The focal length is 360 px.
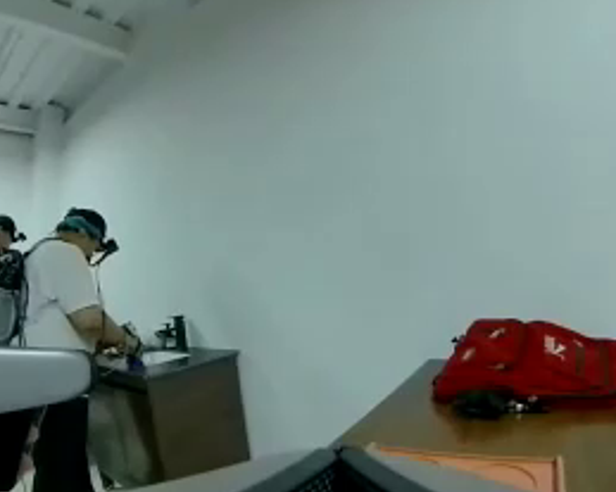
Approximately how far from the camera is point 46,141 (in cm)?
284.6

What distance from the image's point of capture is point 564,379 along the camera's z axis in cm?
57.8

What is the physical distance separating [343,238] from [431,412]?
0.71 m

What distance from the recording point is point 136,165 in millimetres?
2074

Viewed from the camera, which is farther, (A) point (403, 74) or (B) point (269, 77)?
(B) point (269, 77)

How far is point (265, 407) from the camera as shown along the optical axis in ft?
4.78

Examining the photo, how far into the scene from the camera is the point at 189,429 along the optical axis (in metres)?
1.29

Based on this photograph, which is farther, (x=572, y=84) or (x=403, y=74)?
(x=403, y=74)

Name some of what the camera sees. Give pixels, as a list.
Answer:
- box [457,467]

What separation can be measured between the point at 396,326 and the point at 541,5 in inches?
44.98

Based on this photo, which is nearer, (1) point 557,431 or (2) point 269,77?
(1) point 557,431

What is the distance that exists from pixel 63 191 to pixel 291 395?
8.911 ft

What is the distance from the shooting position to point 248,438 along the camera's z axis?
150.9 cm

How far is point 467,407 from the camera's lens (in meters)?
0.62

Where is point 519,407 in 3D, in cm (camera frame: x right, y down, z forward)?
(40.9, 31.1, 58.2)

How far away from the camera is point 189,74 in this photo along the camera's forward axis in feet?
5.97

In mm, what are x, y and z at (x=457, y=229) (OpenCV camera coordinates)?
(453, -56, 1033)

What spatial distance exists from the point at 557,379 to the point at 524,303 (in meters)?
0.36
